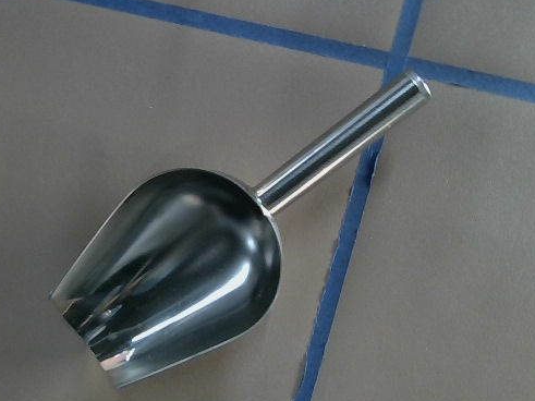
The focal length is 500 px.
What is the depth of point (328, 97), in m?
0.294
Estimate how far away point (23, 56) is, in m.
0.315
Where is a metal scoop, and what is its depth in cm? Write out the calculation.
Position in the image: (177, 276)
Endpoints: (84, 340), (424, 83)
Apparent span = √((424 - 84)² + (340 - 83)²) = 426 px
True span ≈ 24.0 cm
Depth = focal length × true span / apparent span = 500 × 24.0 / 426 = 28.2 cm
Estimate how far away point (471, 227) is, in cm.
29.0
